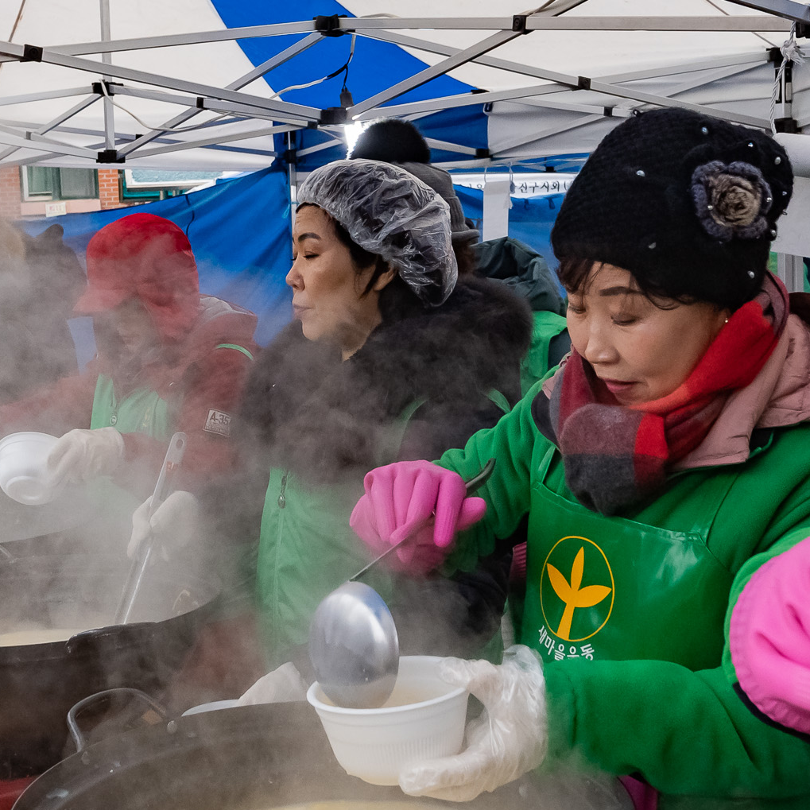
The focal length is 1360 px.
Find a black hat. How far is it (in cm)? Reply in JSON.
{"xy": [680, 205], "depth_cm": 133.3}
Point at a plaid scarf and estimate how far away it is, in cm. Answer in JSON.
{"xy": [653, 427], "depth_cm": 135.3}
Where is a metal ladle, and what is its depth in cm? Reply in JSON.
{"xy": [362, 632], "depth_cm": 114.5}
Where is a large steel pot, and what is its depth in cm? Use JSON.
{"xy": [21, 674], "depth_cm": 146.9}
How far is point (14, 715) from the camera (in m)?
1.486
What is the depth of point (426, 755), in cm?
112.5
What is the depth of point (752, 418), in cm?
135.4
